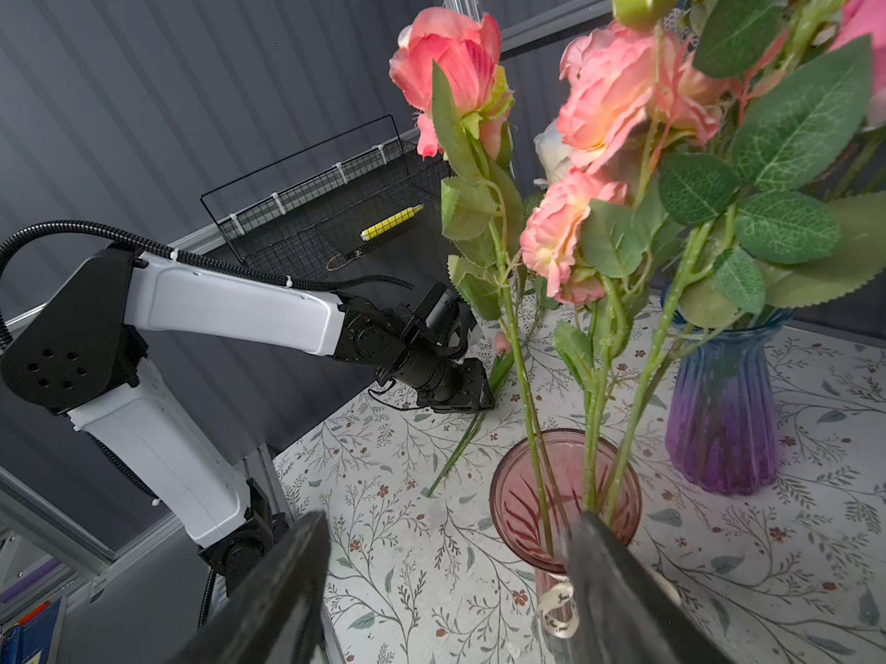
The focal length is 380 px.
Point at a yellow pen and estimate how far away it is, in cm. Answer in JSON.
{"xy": [370, 233], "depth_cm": 61.7}
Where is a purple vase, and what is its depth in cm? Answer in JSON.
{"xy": [721, 424], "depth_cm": 37.4}
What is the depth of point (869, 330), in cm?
52.8
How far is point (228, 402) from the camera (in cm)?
71.3
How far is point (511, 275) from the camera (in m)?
0.259
